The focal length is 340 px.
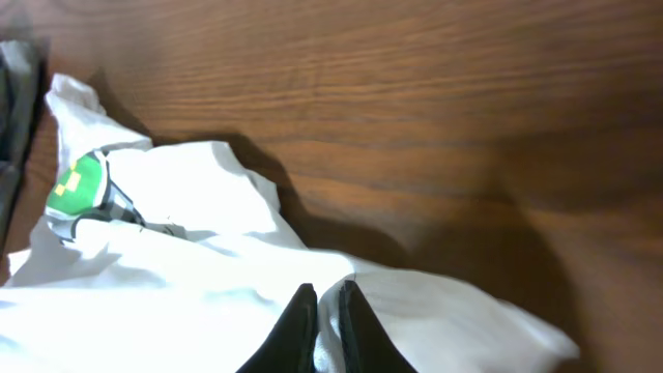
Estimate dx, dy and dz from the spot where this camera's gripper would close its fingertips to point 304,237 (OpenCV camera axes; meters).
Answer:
(-0.016, 0.001, 0.132)

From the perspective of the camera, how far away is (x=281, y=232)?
214 millimetres

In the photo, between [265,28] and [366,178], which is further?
[265,28]

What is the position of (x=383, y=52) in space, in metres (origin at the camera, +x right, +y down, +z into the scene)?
(0.036, -0.085, 0.216)

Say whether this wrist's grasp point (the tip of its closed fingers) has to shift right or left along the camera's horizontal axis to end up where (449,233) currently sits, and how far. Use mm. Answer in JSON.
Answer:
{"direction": "right", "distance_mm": 67}

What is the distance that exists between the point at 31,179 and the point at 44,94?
4.25 inches

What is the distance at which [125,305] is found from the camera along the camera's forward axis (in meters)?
0.237

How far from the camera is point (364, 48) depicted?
223 mm

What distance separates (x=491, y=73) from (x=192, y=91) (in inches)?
9.38

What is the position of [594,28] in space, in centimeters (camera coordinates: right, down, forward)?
(13.2, -7.8, 16.5)

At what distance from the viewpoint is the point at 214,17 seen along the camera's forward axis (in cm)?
29.3

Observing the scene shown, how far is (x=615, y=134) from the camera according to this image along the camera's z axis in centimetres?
15.7

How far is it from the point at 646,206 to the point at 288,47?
0.756 feet

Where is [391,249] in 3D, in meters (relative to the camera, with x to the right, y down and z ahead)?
(0.037, 0.038, 0.199)

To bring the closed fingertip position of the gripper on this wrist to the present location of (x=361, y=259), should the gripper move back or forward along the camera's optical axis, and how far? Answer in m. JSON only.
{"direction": "forward", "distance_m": 0.111}

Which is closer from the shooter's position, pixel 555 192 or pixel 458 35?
pixel 555 192

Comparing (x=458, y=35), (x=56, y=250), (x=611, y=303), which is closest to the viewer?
(x=611, y=303)

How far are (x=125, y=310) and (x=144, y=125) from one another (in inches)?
6.73

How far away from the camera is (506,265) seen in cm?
17.1

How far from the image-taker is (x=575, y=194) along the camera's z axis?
0.161m

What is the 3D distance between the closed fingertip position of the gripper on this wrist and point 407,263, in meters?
0.110

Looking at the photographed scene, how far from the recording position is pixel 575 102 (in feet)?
0.543

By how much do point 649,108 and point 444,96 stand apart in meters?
0.091

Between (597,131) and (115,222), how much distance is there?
32.8cm

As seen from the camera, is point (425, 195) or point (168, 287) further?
point (168, 287)

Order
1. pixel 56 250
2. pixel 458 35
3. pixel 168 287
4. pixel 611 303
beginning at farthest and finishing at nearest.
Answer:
pixel 56 250
pixel 168 287
pixel 458 35
pixel 611 303

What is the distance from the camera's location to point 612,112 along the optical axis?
15.8 cm
